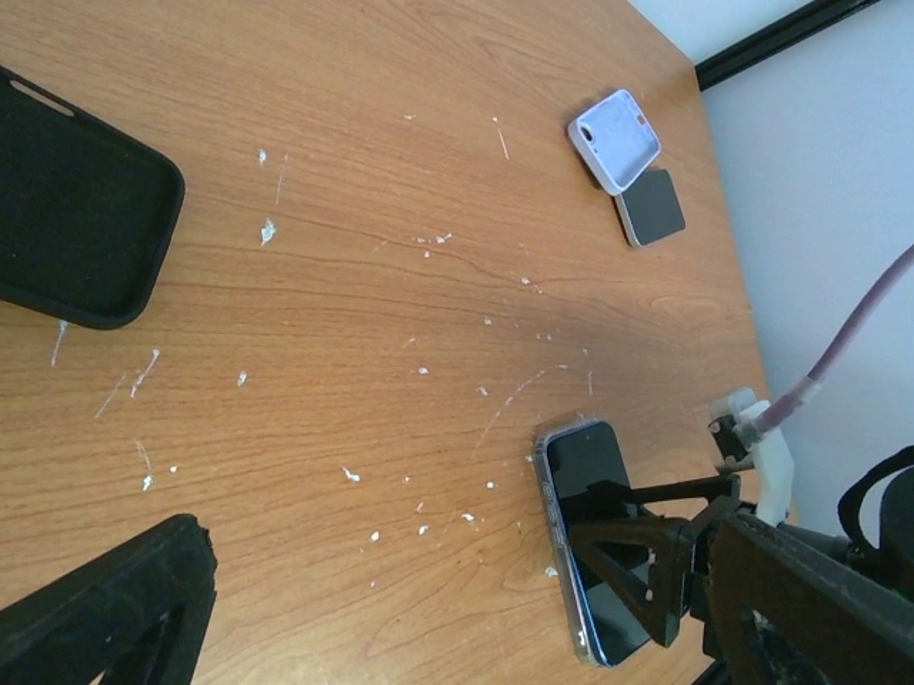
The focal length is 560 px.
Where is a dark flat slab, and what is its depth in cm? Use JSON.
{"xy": [651, 207], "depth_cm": 56.1}
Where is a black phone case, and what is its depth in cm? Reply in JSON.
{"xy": [72, 214], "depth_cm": 19.9}
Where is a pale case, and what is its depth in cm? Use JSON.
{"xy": [617, 139], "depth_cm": 53.7}
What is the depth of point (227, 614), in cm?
21.3
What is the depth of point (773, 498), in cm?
31.0
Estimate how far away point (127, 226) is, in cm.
21.1
